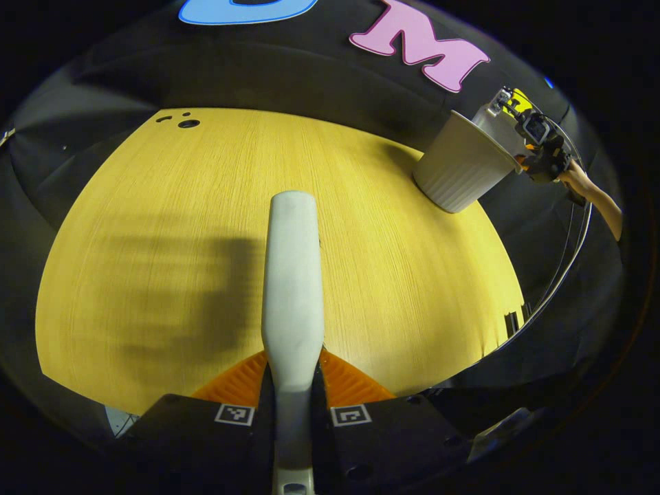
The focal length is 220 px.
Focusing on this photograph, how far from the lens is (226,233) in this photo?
261 millimetres

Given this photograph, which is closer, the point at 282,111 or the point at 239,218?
the point at 239,218

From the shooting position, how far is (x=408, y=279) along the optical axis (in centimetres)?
33.7

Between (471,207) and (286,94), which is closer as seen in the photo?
(286,94)

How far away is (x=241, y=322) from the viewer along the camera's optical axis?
0.692ft

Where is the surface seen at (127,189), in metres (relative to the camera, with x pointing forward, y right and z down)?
(0.227, -0.315, -0.112)

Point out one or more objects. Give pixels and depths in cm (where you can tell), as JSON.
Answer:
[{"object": "black cloth wall", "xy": [297, 75]}, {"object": "wooden desktop", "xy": [161, 240], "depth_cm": 21.8}, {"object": "white ribbed garbage bin", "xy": [460, 172], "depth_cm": 41.1}, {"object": "dustpan", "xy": [493, 124]}, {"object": "small white broom", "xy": [293, 274], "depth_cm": 12.0}]

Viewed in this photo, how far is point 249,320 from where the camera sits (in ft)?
0.708

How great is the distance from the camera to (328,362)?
0.118 meters

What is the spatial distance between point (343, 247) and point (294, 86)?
1.552 ft

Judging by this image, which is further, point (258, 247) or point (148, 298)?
point (258, 247)

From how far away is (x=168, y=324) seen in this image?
6.85 inches

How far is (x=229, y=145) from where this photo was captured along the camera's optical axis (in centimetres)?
36.0

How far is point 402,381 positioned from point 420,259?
0.233 metres

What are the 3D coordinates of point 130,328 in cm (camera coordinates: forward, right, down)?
(14.9, -21.1, 10.3)

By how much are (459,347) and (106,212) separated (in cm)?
63.4

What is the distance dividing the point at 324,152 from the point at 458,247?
0.388 metres

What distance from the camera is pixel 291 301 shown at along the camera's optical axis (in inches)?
4.40
